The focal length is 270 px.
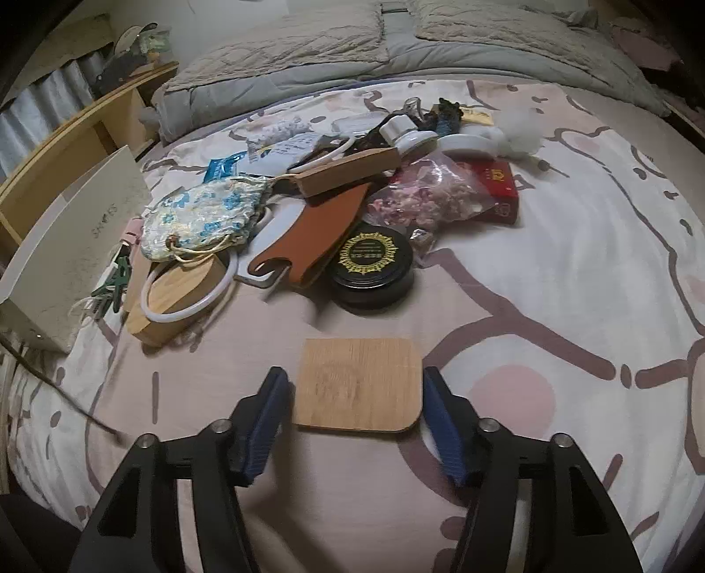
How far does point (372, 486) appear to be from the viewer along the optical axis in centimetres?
9.0

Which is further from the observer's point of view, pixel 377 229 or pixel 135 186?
pixel 135 186

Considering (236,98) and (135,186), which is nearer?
(135,186)

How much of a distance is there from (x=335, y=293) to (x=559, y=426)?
13.1 centimetres

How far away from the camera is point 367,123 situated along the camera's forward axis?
0.269 metres

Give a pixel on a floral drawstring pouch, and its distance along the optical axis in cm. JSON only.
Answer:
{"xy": [207, 216], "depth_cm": 19.1}

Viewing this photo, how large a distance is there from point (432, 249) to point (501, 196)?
2.25 inches

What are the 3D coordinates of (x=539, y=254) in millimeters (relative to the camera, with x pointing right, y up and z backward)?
(111, 30, -135)

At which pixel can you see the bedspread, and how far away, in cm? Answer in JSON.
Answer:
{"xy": [573, 287], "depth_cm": 11.7}

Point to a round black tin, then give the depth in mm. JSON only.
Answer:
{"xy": [372, 269], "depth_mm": 133}

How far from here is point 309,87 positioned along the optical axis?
54.2 centimetres

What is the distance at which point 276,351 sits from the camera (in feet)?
0.441

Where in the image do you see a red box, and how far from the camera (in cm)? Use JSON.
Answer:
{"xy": [498, 185], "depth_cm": 14.4}

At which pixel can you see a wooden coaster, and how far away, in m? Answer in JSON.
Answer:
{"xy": [359, 384], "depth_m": 0.111}

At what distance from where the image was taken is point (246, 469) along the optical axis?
64 millimetres

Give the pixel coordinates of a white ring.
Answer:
(195, 307)

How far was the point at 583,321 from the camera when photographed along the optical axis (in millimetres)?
105

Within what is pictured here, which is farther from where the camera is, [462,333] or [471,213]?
[471,213]

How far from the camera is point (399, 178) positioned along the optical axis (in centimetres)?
16.5

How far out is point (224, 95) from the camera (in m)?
0.532

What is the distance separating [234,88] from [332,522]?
0.880 m

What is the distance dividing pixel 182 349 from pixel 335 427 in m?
0.115

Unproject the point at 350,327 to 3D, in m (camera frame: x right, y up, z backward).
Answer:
(-0.002, -0.012, -0.135)
